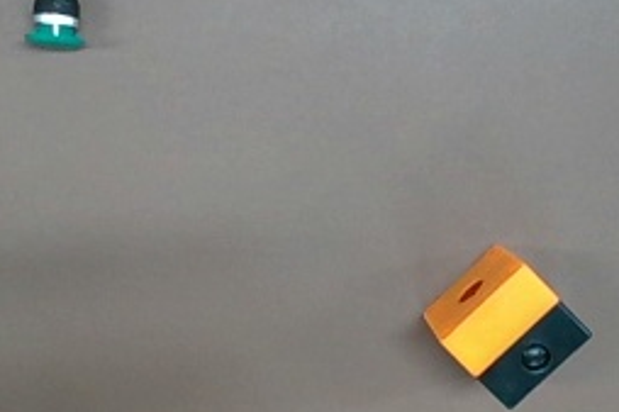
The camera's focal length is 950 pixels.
How far back from the lens is the orange block located at (x=498, y=298)?
a. 0.396 meters
b. 0.268 meters
c. 0.587 meters
c
Exceeds 0.1 meters in width: the orange block located at (x=498, y=298)?
a. Yes
b. No
b
